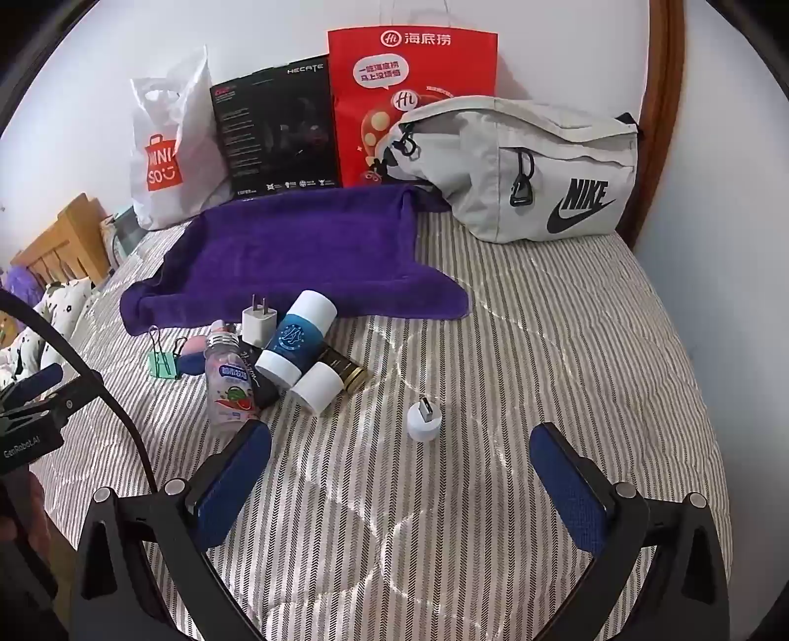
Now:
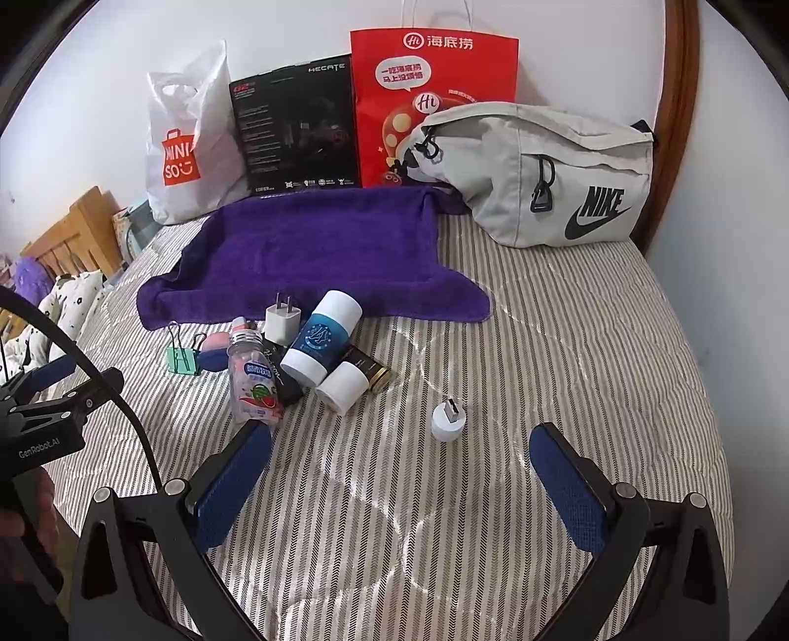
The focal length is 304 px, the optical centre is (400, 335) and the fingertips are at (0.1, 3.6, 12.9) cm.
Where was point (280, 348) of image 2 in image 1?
[257, 350]
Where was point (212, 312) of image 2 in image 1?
[192, 316]
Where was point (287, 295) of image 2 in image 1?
[263, 296]
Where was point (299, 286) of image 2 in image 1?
[277, 288]
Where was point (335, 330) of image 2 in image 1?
[308, 330]
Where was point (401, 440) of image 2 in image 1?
[377, 440]
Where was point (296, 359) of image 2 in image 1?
[270, 361]
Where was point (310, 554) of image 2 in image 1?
[287, 557]
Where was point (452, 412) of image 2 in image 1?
[427, 412]
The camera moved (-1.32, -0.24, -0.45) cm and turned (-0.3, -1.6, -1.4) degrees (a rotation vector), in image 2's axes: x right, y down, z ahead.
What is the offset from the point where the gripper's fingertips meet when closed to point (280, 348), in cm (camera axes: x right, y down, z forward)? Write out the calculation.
Same point in image 1: (257, 350)
Lens distortion: too large to triangulate
Estimated depth ≈ 25.6 cm
Right of the camera ≈ -10.8 cm
Down from the camera ≈ 1.2 cm
Offset = (right, down, depth) - fingertips = (-10.8, 1.2, 25.6) - (0.1, 3.6, 12.9) = (-10.9, -2.4, 12.7) cm
Between the fingers? no
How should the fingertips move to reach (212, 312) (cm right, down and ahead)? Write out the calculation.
Same point in image 1: (192, 316)
Lens distortion: too large to triangulate
Estimated depth ≈ 27.9 cm
Right of the camera ≈ -20.2 cm
Down from the camera ≈ -2.4 cm
Offset = (right, down, depth) - fingertips = (-20.2, -2.4, 27.9) - (0.1, 3.6, 12.9) = (-20.3, -6.0, 15.0) cm
Between the fingers? no
